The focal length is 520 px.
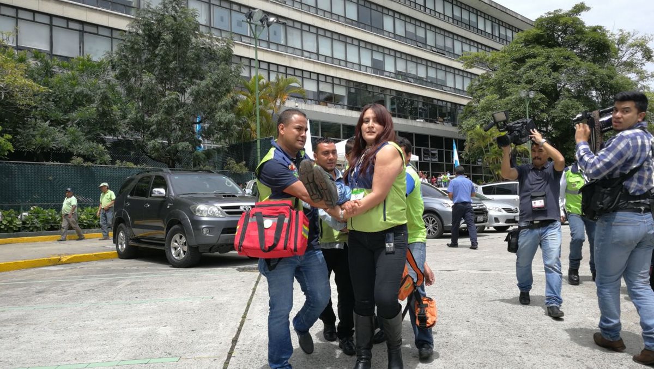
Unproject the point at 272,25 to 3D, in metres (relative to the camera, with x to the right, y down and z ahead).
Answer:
(-3.21, -9.40, 30.59)

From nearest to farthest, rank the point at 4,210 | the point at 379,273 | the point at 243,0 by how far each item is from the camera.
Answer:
the point at 379,273
the point at 4,210
the point at 243,0

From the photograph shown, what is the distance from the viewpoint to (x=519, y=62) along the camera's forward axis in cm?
3559

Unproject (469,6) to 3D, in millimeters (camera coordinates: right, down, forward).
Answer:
(12594, -15700, 45625)

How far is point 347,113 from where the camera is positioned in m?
34.4

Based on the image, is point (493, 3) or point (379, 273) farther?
point (493, 3)

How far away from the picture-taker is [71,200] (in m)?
15.5

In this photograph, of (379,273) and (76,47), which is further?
(76,47)

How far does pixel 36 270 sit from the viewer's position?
395 inches

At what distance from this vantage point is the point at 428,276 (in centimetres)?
401

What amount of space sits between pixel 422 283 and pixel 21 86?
1911 cm

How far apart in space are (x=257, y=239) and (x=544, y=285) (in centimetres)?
464

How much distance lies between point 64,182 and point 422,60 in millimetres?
29777

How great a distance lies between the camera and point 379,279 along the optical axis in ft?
10.9

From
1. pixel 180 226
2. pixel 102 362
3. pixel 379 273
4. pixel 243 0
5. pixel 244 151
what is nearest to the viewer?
pixel 379 273

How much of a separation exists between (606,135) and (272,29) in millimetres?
18914

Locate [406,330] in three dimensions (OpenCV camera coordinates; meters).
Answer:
(0.73, 1.34, 4.75)

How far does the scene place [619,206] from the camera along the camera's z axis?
3807mm

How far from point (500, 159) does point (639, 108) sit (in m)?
36.0

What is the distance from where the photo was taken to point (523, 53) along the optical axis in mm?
34844

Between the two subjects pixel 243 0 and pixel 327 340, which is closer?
pixel 327 340

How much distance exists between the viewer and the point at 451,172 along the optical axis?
145ft

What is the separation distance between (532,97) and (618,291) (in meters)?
29.7
